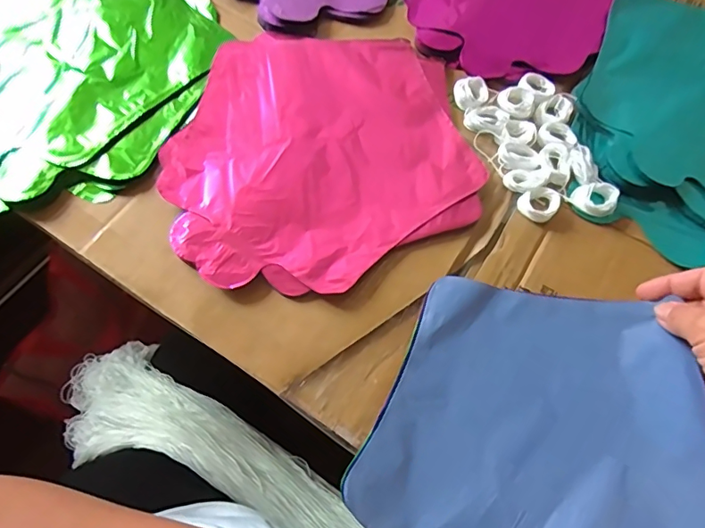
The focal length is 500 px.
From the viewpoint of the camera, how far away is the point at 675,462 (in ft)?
1.015

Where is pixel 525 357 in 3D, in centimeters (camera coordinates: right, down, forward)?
(11.7, 6.3, 33.7)

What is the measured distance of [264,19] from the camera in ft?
1.487

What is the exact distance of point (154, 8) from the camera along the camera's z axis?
45.3 centimetres

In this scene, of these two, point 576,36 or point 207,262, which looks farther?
point 576,36

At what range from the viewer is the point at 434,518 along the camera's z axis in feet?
0.988

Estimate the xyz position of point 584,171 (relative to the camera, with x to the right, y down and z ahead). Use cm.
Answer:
(18.3, -7.3, 39.5)

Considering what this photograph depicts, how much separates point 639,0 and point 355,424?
1.592ft

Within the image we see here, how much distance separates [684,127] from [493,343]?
0.278m

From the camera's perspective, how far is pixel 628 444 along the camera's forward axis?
1.034 ft

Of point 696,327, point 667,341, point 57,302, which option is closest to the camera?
point 696,327

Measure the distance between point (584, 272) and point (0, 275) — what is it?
3.968 feet

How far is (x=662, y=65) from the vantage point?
1.521 feet

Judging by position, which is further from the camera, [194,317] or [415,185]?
[415,185]

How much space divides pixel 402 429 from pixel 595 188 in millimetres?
239

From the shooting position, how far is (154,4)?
17.98 inches

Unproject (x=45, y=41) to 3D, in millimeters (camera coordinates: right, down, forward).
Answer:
(-259, -188, 422)

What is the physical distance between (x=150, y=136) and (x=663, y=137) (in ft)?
1.397

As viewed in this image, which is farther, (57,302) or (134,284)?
(57,302)

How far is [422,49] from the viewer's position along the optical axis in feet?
1.482

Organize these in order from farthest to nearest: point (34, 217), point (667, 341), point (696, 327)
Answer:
point (34, 217) → point (667, 341) → point (696, 327)

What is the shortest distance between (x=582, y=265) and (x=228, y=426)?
14.03 inches

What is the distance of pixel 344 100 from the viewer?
0.419 m
